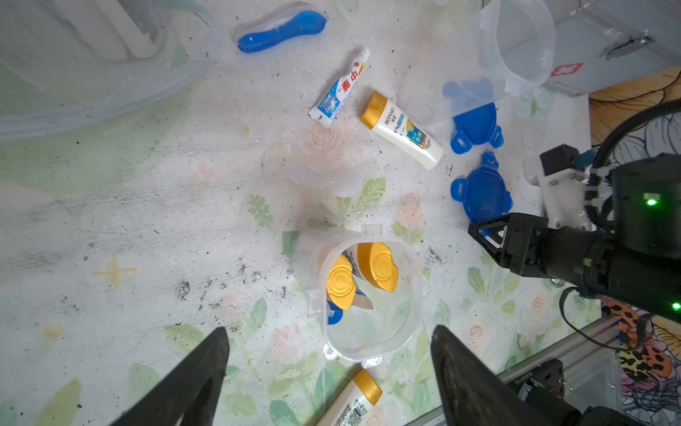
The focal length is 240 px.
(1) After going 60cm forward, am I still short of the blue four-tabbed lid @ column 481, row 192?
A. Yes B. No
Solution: B
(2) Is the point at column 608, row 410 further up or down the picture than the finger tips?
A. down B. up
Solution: A
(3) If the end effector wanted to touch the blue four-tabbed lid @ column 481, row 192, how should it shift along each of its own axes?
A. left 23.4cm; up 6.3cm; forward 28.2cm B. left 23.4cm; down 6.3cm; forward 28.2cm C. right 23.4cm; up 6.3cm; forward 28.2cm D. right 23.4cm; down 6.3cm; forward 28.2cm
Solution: D
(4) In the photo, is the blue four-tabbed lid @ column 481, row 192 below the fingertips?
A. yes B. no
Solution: B
